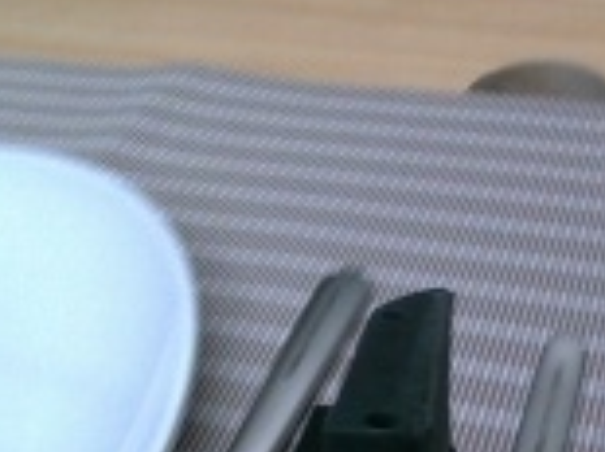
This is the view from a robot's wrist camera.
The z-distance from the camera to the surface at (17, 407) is 20.2 cm.
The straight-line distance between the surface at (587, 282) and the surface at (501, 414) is 4.5 cm.
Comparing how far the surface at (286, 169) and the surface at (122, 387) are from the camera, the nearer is the surface at (122, 387).
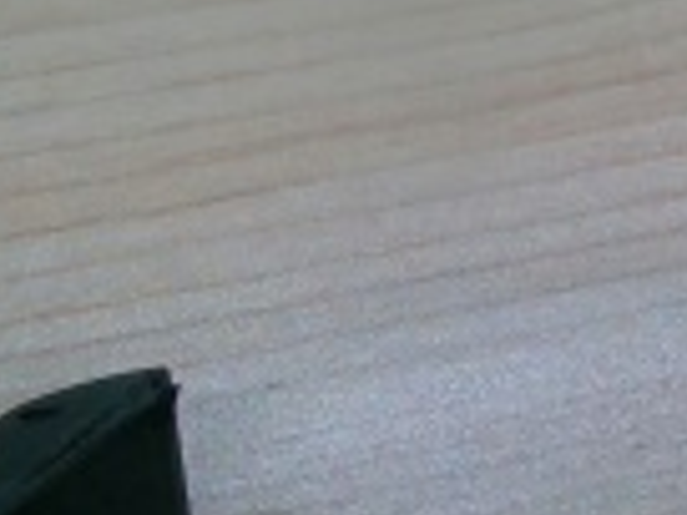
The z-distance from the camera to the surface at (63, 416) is 8.5 cm.
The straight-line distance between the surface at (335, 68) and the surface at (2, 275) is 4.2 cm.
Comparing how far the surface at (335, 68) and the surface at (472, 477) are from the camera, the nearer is the surface at (472, 477).
